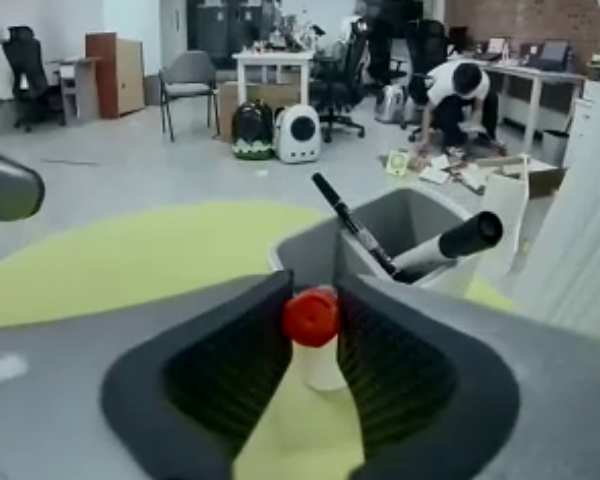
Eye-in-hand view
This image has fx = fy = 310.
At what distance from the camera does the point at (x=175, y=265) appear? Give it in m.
0.29 meters
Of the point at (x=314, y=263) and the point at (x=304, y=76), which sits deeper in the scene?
The point at (x=304, y=76)
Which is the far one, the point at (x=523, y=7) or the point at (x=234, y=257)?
The point at (x=523, y=7)
